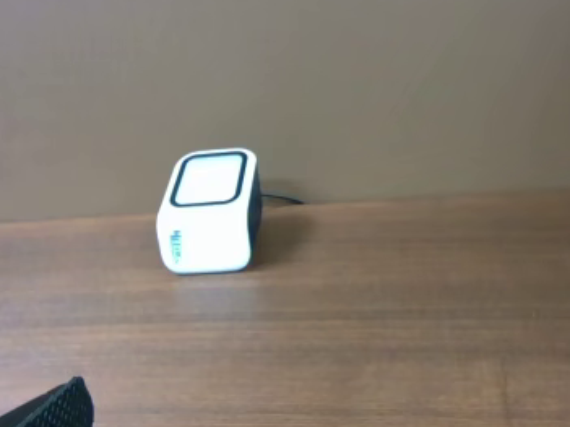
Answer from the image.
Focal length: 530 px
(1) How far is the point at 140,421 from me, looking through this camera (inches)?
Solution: 14.4 inches
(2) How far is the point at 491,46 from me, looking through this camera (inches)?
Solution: 21.0 inches
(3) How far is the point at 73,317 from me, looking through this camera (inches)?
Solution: 19.7 inches
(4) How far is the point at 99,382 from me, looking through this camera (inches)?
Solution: 16.1 inches
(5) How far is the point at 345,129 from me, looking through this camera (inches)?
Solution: 23.8 inches
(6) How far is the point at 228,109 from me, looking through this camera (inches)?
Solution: 24.5 inches
